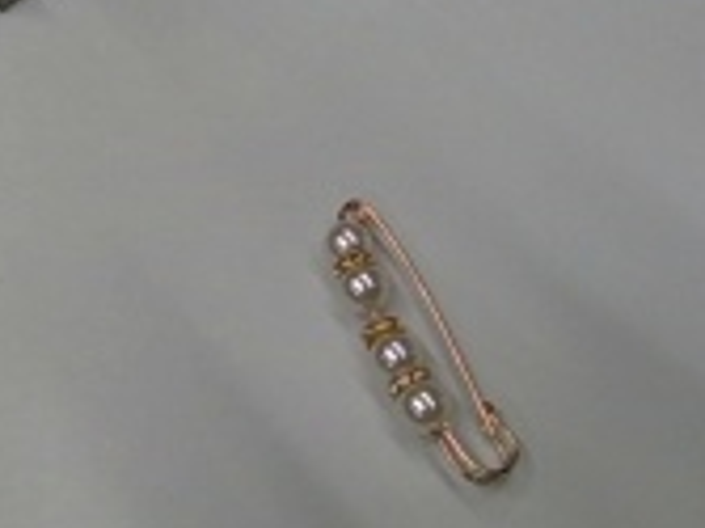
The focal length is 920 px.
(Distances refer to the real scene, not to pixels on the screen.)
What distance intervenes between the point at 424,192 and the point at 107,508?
0.352 feet

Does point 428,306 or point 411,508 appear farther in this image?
point 428,306

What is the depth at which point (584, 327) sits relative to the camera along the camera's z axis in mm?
212

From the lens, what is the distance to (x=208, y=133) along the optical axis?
0.813 ft

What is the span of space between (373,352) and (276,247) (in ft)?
0.12

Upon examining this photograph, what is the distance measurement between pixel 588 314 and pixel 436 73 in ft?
0.26

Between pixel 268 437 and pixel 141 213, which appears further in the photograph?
pixel 141 213

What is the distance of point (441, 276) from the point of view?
0.22m

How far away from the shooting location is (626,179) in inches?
9.12

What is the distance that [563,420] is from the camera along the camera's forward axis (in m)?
0.20

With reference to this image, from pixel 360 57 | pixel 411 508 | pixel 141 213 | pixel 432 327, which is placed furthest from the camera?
pixel 360 57

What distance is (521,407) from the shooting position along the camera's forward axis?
203 mm

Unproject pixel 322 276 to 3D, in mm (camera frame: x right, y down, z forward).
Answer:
(-8, 3, 222)

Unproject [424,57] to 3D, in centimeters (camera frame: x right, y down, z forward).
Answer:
(1.8, -5.5, 25.6)

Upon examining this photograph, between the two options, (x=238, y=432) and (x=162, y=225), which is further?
(x=162, y=225)

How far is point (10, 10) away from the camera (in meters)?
0.28

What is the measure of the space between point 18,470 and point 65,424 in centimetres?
1.5

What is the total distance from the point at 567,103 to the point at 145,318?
0.12 m

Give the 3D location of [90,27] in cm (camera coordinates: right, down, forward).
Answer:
(-7.9, -7.2, 27.3)

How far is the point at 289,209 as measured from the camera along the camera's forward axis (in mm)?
233

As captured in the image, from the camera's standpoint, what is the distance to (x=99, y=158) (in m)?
0.25

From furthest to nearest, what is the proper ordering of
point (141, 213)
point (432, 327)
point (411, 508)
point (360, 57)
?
1. point (360, 57)
2. point (141, 213)
3. point (432, 327)
4. point (411, 508)

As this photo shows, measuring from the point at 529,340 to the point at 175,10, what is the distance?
0.14m
